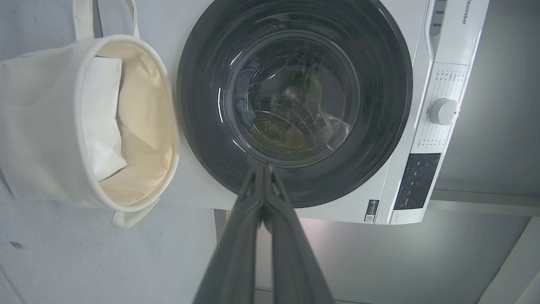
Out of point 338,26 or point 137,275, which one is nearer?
point 338,26

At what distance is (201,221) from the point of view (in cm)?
126.2

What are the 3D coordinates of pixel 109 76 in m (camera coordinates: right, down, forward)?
(-0.282, -0.126, 0.360)

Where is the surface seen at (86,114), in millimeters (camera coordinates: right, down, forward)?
(-326, -59, 361)

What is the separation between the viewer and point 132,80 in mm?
392

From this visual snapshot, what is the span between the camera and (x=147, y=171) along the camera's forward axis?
0.449 m

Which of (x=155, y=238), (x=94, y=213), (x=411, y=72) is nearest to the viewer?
(x=411, y=72)

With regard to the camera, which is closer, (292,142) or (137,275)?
(292,142)

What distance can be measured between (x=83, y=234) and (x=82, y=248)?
3.2 centimetres

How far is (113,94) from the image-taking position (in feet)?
1.276

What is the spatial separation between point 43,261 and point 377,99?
778 millimetres

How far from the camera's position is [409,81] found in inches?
15.07

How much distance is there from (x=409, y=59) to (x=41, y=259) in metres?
0.843

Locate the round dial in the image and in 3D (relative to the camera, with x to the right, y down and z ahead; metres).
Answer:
[443, 112], at (0.373, -0.075, 0.432)

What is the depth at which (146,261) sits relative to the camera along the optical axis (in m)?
0.763

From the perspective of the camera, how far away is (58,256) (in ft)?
1.459

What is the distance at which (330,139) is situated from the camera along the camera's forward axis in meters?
0.468

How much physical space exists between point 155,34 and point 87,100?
0.611ft
